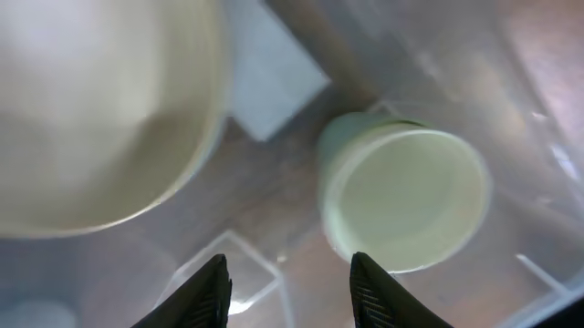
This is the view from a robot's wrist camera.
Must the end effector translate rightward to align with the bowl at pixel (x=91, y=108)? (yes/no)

no

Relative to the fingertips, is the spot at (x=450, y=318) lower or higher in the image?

lower

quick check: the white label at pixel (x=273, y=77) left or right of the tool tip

left

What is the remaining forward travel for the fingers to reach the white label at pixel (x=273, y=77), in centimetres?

15.5 cm

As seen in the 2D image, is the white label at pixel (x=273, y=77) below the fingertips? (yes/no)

no

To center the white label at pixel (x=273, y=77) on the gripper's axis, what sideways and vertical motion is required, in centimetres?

1.4 cm left, 3.3 cm up

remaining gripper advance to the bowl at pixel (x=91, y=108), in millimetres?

123 mm

